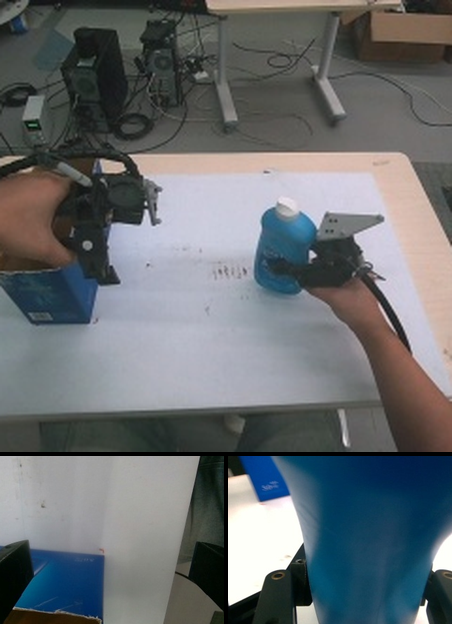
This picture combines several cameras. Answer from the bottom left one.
Given the spot at [77, 528] and the box @ [63, 581], the farther one from the lens is the spot at [77, 528].
The z-distance from the camera to the spot at [29, 477] is 27 centimetres.
The depth of the spot at [26, 485] is 27 centimetres.
The box @ [63, 581] and the spot at [26, 485] sit about 19 centimetres from each other.
